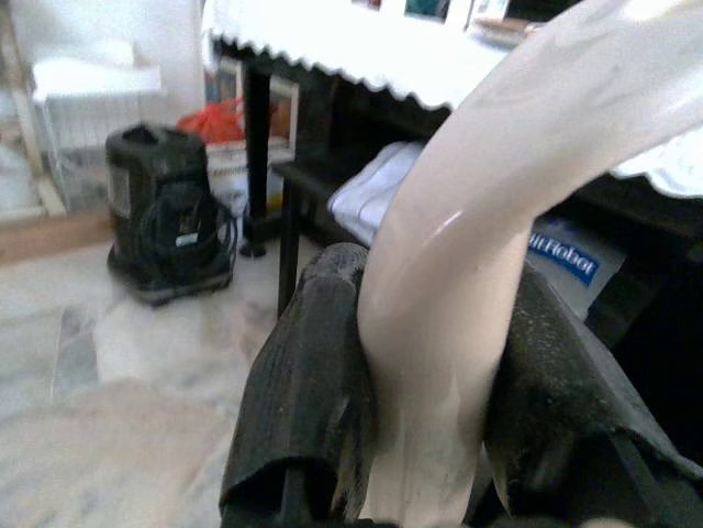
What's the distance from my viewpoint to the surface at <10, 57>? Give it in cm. 124.3 centimeters
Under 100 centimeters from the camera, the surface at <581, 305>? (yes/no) yes
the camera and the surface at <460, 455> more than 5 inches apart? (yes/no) no
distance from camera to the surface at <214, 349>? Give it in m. 1.054 meters
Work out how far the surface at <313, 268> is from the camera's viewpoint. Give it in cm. 8.0 centimeters
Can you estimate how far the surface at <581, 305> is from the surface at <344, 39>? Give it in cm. 60.0 centimeters
